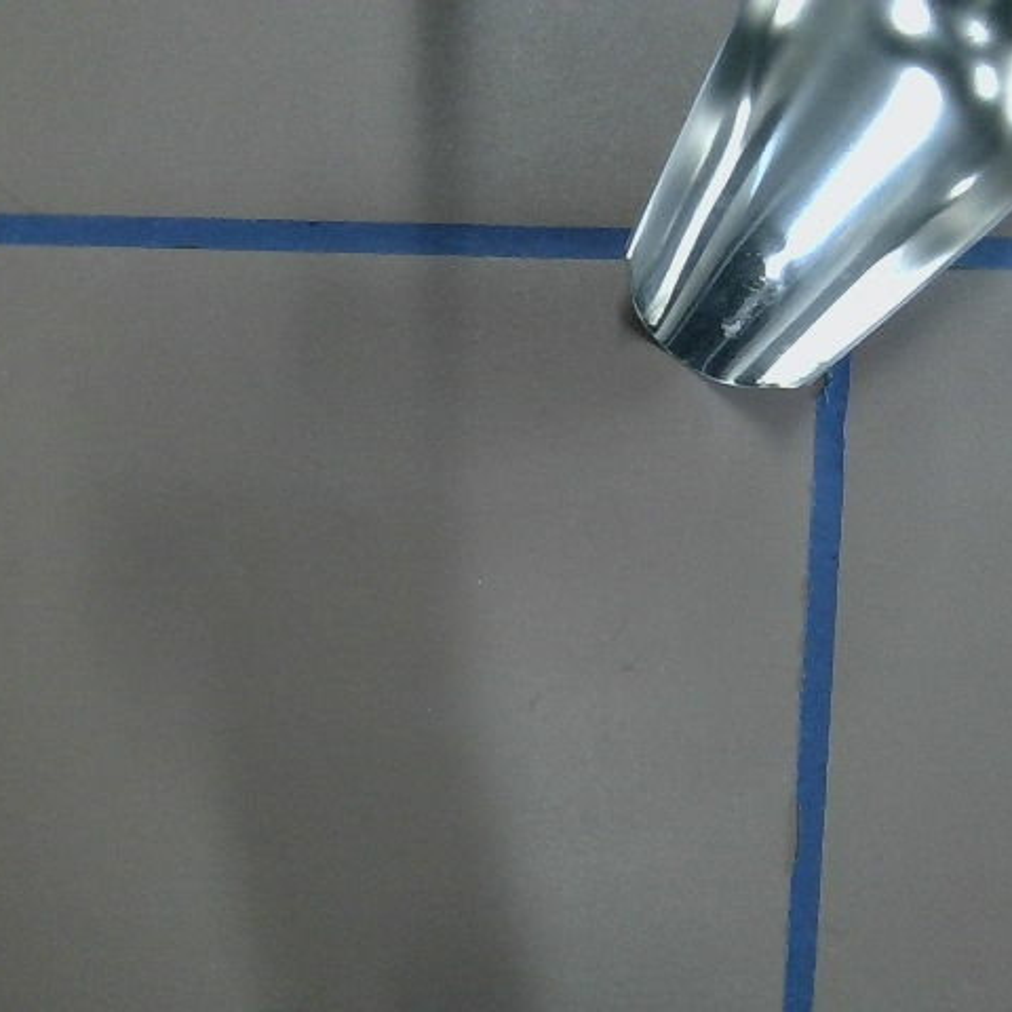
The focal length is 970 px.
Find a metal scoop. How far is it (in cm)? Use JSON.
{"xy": [861, 135], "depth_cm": 28.3}
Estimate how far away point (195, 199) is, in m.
0.316
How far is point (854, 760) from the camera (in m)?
0.322
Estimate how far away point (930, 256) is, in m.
0.285
